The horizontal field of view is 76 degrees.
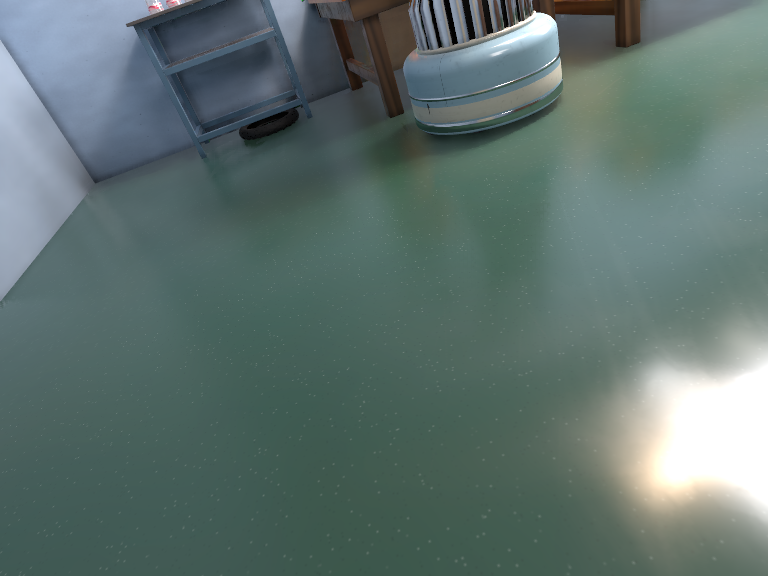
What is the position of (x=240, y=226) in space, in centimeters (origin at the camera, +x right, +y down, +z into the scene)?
(-41.9, -18.0, 144.3)

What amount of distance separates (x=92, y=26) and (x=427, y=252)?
215.7 cm

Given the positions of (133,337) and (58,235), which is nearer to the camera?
(133,337)

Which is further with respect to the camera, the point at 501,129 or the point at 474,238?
the point at 501,129

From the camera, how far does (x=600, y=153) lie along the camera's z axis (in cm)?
114.9

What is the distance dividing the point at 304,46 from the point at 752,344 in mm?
2421

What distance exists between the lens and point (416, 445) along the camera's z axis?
2.075 ft

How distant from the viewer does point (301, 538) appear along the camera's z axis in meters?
0.574

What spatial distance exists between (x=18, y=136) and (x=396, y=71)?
1.747m

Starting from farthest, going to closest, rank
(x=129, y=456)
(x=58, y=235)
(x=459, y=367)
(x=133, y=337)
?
(x=58, y=235) → (x=133, y=337) → (x=129, y=456) → (x=459, y=367)

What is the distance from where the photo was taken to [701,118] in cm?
114.3

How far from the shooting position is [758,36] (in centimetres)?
146.8

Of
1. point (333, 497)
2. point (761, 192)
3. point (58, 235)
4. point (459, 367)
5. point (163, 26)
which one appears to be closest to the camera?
point (333, 497)

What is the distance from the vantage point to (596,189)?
40.20 inches

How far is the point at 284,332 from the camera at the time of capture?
3.049 feet

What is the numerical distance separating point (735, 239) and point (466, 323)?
1.436ft

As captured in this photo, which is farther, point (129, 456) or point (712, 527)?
point (129, 456)

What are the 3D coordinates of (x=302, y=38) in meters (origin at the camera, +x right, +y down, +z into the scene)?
(-0.405, -1.241, 2.460)

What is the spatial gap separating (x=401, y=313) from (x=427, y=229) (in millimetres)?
291

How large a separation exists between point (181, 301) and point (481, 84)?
3.194 ft

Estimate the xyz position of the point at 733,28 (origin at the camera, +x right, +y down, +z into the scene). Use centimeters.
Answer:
(112.6, -83.6, 159.3)

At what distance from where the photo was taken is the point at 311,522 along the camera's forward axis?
587 millimetres

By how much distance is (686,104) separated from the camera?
1.229 m
